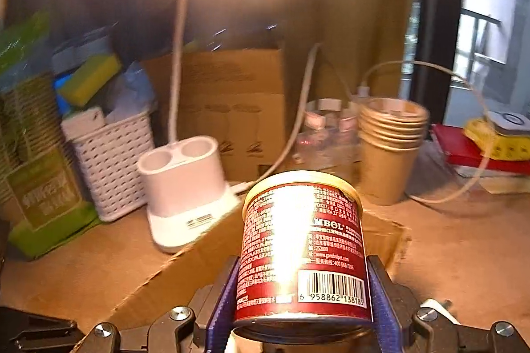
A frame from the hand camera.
Taking depth into account, what's the distance between the box at <231, 91> and the red can at <302, 278> (cm)?

24.8 cm.

Does the red can stretch wider than 3 cm? Answer yes or no.

Yes.

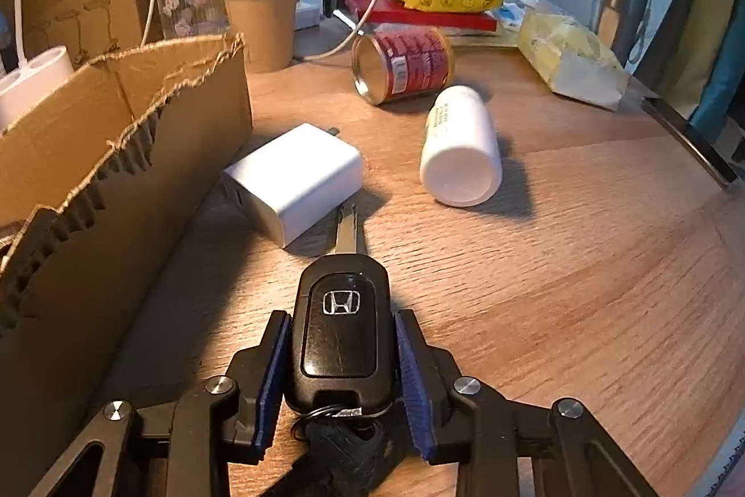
Taking depth into account, what's the distance between the car key at <341, 356> and the white charger at <306, 171> (cm)?

9.1 cm.

Does the car key at <341, 356> stretch wider than 1 cm? Answer yes or no.

Yes.

